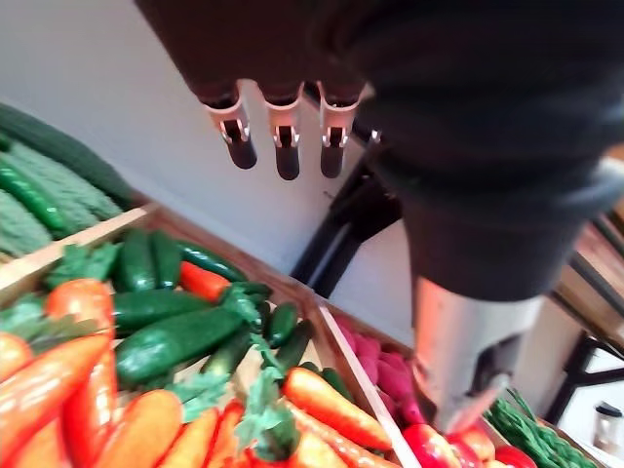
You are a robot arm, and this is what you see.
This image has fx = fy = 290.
<question>please estimate depth for point (x=466, y=265)
(Unit: cm) Reply in plain English.</question>
<answer>Around 6.8 centimetres.</answer>
<question>please estimate depth for point (x=234, y=21)
(Unit: cm) Reply in plain English.</question>
<answer>Around 6.5 centimetres.</answer>
<question>please estimate depth for point (x=306, y=295)
(Unit: cm) Reply in plain English.</question>
<answer>Around 70.0 centimetres.</answer>
<question>please estimate depth for point (x=15, y=177)
(Unit: cm) Reply in plain English.</question>
<answer>Around 33.8 centimetres.</answer>
<question>please estimate depth for point (x=226, y=38)
(Unit: cm) Reply in plain English.</question>
<answer>Around 7.0 centimetres.</answer>
<question>please estimate depth for point (x=15, y=428)
(Unit: cm) Reply in plain English.</question>
<answer>Around 13.4 centimetres.</answer>
<question>Where along the depth axis is point (x=401, y=141), counting from the camera in cm? Reply in plain English.</question>
<answer>Approximately 6.2 centimetres.</answer>
